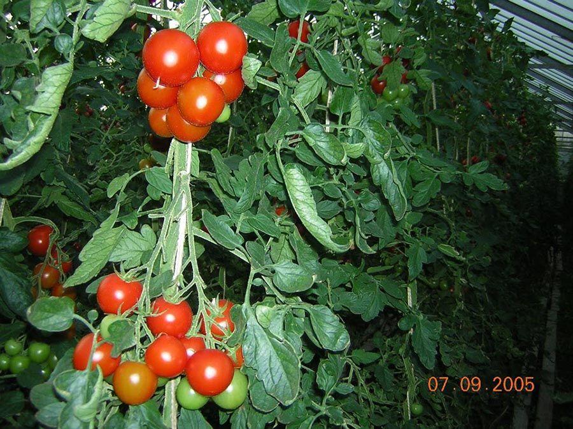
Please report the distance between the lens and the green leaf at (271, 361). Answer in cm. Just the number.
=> 62.5
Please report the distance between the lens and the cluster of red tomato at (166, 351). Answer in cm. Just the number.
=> 60.1
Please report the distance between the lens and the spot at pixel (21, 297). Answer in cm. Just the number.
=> 84.9
